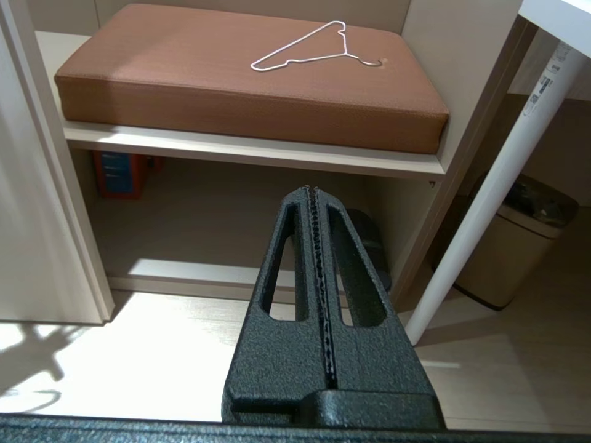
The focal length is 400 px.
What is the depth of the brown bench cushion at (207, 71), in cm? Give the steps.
Physical size ≈ 65.5 cm
Endpoints: (69, 58), (436, 93)
Size in pixels = √((436 - 69)² + (93 - 58)²) = 369 px
Distance = focal length · physical size / size in pixels = 400 · 65.5 / 369 = 71.0 cm
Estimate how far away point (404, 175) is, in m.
0.688
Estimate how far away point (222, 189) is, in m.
1.150
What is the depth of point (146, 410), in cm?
75.9
